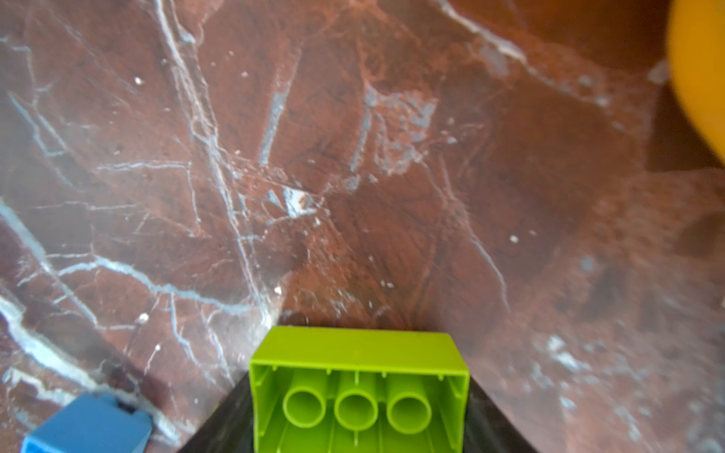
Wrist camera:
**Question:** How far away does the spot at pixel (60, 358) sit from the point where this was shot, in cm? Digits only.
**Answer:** 11.0

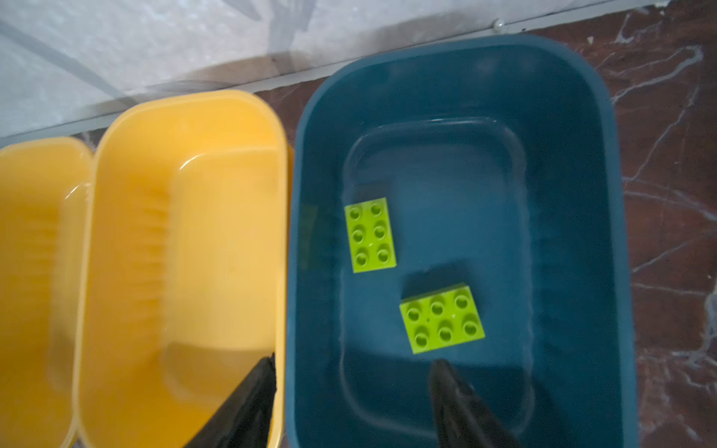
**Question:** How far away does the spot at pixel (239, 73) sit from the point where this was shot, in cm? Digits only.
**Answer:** 25.9

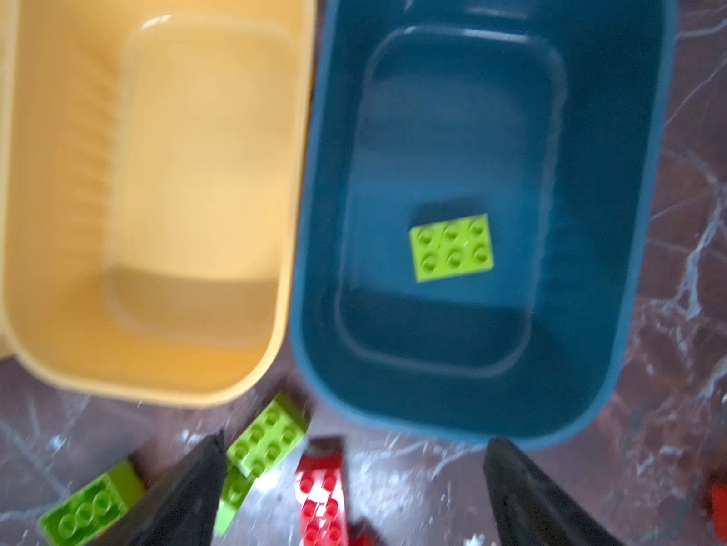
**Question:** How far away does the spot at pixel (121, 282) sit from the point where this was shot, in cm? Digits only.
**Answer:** 22.1

